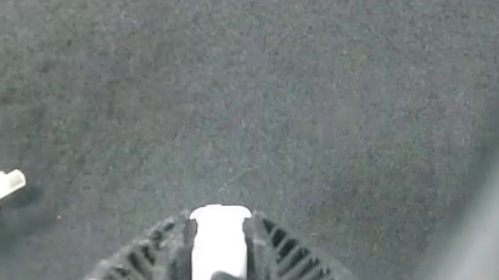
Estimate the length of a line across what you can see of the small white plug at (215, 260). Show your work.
Real size: about 1.2 cm
Opposite edges: (192, 260), (248, 261)
Apparent size = sqrt((248 - 192)^2 + (261 - 260)^2) = 56 px
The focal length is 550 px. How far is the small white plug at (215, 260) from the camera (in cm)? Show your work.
Distance = focal length * real size / apparent size = 550 * 1.2 / 56 = 11.8 cm
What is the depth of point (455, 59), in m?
0.21
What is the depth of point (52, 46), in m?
0.20
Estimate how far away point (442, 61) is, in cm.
20.5
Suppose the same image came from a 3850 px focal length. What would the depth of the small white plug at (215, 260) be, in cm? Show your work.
Distance = focal length * real size / apparent size = 3850 * 1.2 / 56 = 82.5 cm
